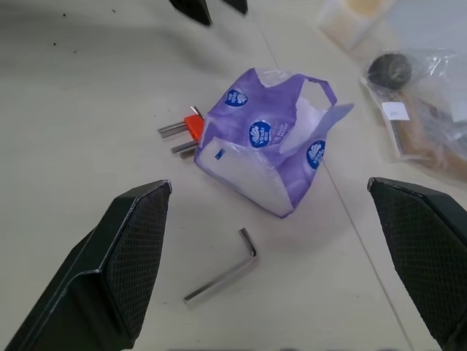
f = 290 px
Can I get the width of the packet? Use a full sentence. Side to side, the width of the packet is about 10.0 centimeters.
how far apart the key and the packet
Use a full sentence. The distance from the key to the packet is 9.8 centimeters.
